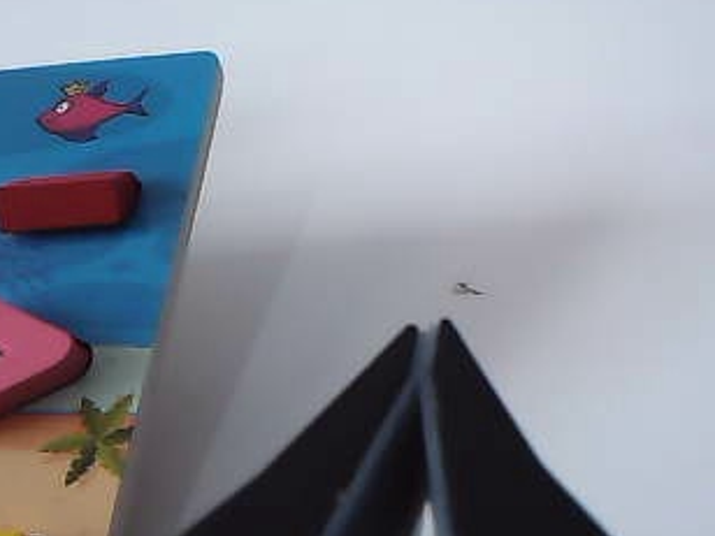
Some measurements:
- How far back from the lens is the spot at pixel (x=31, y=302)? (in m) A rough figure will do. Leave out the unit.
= 0.26
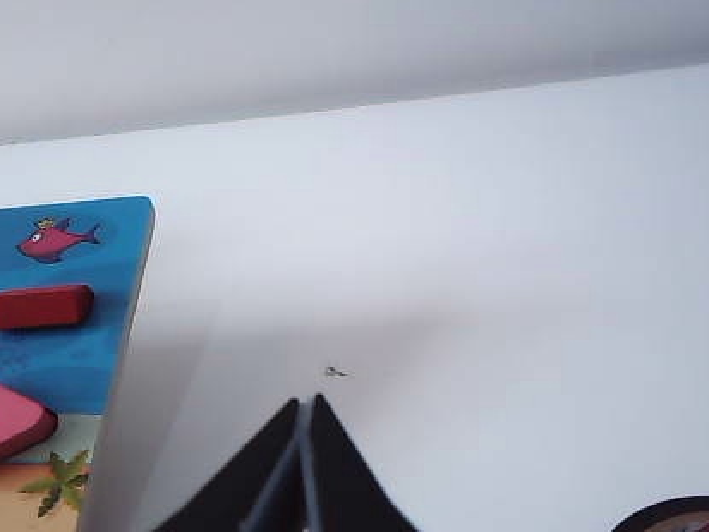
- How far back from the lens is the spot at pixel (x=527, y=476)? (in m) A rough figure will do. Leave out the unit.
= 0.23
